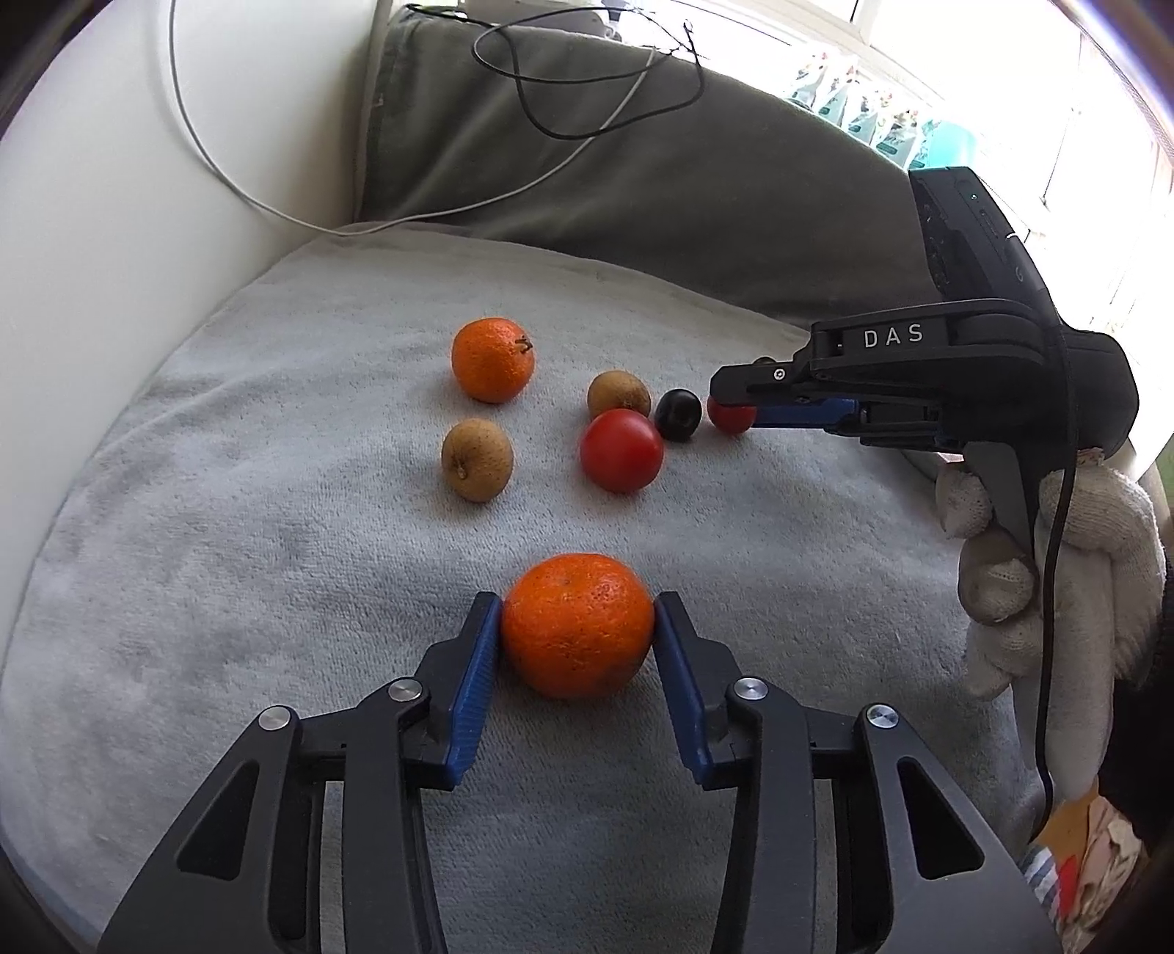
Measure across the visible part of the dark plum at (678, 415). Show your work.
Physical span ≈ 2.1 cm
Endpoints: (657, 406), (699, 424)
Span in pixels = √((699 − 657)² + (424 − 406)²) = 46 px
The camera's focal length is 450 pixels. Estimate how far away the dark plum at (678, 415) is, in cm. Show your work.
Depth = focal length × physical span / span in pixels = 450 × 2.1 / 46 = 20.5 cm
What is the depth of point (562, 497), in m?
0.165
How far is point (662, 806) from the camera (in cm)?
9.6
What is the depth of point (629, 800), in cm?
9.6
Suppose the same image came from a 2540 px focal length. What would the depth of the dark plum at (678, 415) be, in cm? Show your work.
Depth = focal length × physical span / span in pixels = 2540 × 2.1 / 46 = 116.0 cm
